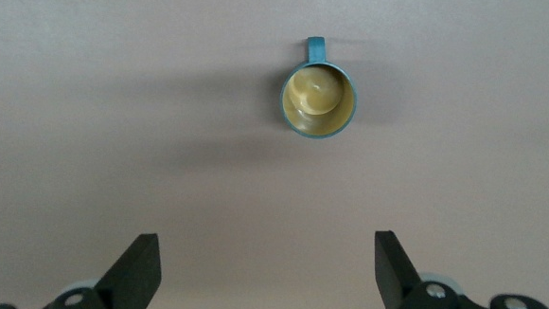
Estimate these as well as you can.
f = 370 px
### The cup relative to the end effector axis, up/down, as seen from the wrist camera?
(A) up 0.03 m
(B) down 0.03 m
(A) up 0.03 m

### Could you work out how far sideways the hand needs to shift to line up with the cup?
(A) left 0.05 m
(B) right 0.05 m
(B) right 0.05 m

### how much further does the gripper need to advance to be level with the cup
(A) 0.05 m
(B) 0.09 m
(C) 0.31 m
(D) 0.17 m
(C) 0.31 m

